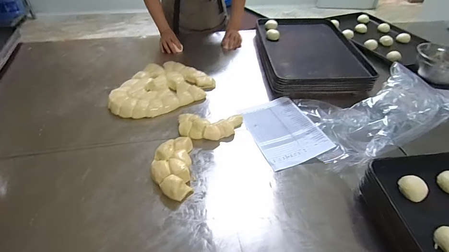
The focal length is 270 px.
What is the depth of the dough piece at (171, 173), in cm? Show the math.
Opposite edges: (178, 137), (178, 201)
True size ~ 17.8 cm
Apparent size = 201 - 137 = 64 px
Depth = focal length * true size / apparent size = 270 * 17.8 / 64 = 75.1 cm
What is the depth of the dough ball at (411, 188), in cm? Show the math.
Opposite edges: (398, 188), (428, 188)
True size ~ 6.9 cm
Apparent size = 428 - 398 = 30 px
Depth = focal length * true size / apparent size = 270 * 6.9 / 30 = 62.1 cm
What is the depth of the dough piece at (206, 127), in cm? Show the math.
Opposite edges: (178, 124), (241, 125)
True size ~ 19.9 cm
Apparent size = sqrt((241 - 178)**2 + (125 - 124)**2) = 63 px
Depth = focal length * true size / apparent size = 270 * 19.9 / 63 = 85.3 cm
